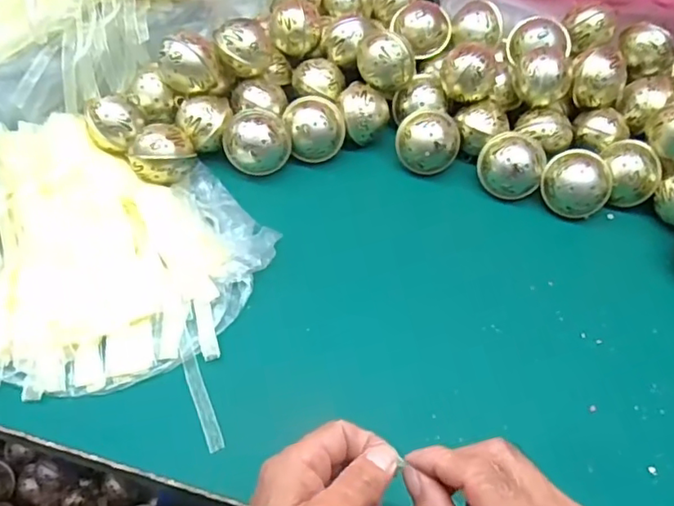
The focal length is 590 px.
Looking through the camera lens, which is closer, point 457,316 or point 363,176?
point 457,316

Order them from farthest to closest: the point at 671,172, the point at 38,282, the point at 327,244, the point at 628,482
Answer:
the point at 671,172, the point at 327,244, the point at 38,282, the point at 628,482

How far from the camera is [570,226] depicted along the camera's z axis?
0.58 m

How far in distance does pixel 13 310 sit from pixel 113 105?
22.6cm

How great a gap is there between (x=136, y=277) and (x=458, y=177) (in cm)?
33.1

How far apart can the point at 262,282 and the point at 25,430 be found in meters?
0.20

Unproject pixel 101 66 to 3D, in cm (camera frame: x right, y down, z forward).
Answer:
(-24.1, -19.1, 60.9)

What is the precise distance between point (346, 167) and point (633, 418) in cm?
34.8

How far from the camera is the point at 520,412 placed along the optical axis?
17.83 inches

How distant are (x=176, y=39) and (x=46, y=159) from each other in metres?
0.17

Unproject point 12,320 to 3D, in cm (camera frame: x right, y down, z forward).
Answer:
(-24.9, 5.2, 45.5)

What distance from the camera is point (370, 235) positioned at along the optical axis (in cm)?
55.1

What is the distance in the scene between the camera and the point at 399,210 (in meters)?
0.57

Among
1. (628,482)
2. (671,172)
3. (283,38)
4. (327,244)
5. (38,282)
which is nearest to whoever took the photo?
(628,482)

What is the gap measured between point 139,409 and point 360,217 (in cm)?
25.7

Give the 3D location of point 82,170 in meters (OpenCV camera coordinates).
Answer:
(-0.239, -0.078, 0.557)

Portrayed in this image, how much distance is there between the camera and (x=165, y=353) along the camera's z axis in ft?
1.51

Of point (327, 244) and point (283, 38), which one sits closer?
point (327, 244)

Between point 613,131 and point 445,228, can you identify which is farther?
point 613,131

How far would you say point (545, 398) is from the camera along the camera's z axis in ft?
1.52

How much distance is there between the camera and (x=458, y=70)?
0.61 meters

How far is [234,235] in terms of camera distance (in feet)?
1.76

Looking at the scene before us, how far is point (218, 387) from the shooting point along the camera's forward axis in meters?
0.46
